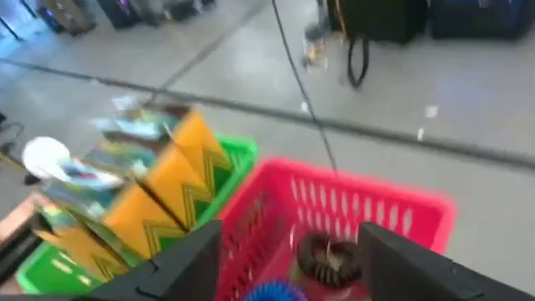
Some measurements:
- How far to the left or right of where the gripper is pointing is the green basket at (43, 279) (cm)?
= left: 16.4
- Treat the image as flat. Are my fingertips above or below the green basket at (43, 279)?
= Above.
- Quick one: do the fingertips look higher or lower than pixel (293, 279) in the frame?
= Higher.
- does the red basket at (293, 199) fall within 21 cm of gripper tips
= Yes.
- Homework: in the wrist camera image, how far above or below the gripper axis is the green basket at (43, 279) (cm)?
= down: 8.5
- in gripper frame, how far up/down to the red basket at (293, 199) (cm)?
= down: 3.1
